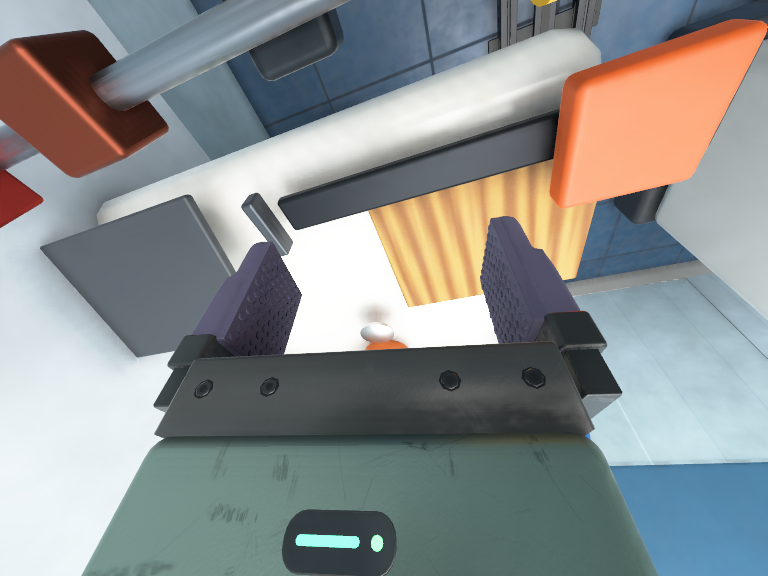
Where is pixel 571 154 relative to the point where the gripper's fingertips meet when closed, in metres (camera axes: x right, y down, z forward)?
(0.124, -0.075, 0.047)

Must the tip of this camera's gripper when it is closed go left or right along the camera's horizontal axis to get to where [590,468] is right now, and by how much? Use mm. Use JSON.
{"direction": "right", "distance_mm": 36}

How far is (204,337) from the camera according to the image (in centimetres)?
8.7

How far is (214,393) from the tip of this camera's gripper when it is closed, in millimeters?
85

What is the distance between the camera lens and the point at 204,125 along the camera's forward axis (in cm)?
73.5

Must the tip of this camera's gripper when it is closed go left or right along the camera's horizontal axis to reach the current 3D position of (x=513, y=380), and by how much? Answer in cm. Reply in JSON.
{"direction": "right", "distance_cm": 2.9}

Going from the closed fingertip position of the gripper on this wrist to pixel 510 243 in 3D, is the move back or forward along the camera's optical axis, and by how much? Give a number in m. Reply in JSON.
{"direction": "back", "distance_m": 0.032}

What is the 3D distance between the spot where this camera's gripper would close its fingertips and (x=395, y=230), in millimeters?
173

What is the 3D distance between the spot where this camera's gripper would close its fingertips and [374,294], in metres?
0.258

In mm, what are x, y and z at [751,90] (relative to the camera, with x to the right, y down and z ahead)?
(871, -468, 641)

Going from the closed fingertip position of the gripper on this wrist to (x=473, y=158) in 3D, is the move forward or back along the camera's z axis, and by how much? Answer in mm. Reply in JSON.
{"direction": "forward", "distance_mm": 81}

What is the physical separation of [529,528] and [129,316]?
0.403 m

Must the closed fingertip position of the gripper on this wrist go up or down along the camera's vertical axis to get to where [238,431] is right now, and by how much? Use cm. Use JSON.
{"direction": "down", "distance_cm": 4.5}

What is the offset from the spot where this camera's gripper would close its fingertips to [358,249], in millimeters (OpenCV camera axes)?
(-30, -34, 197)

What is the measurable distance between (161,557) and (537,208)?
322 millimetres

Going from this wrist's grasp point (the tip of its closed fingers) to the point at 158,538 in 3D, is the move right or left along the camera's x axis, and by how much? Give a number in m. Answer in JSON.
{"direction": "left", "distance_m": 0.040}

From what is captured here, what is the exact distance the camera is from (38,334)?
261 mm

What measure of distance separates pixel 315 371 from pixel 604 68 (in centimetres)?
21.9

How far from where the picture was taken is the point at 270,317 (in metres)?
0.116

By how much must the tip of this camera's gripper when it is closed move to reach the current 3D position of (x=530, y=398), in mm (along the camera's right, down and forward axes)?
(31, 36, -75)
